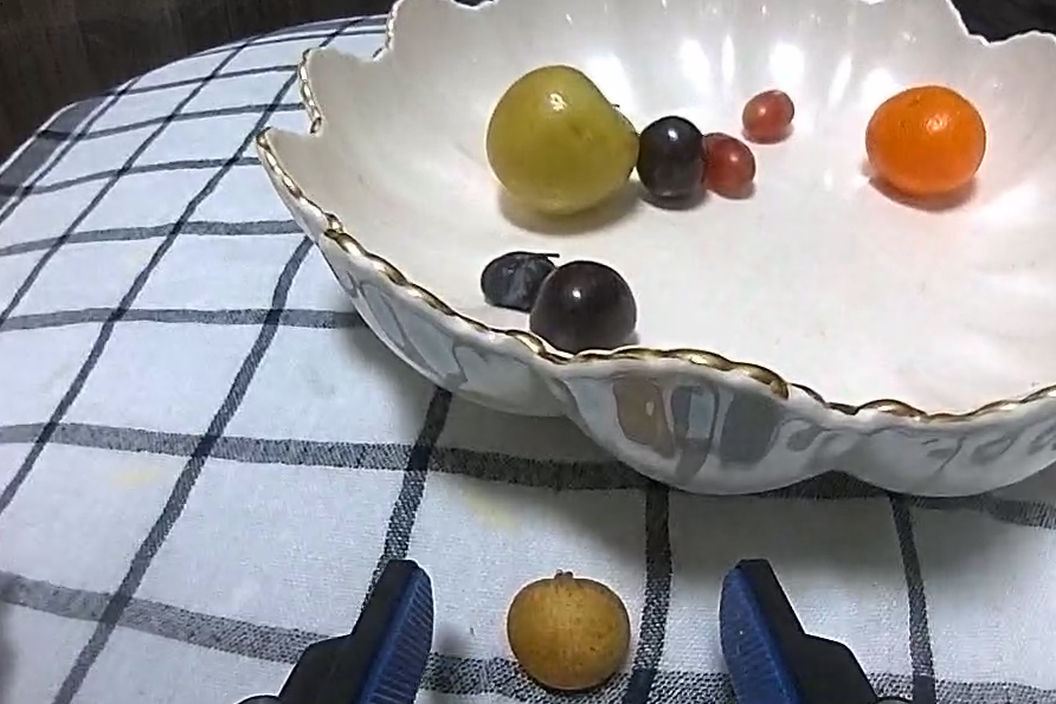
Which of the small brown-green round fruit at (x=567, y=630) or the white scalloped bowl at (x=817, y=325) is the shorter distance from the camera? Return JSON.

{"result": "small brown-green round fruit"}

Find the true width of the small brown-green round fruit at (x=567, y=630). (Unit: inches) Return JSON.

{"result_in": 0.9}

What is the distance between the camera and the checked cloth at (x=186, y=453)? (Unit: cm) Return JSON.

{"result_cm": 17.8}

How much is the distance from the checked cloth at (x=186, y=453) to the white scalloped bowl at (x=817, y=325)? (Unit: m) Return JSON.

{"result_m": 0.181}

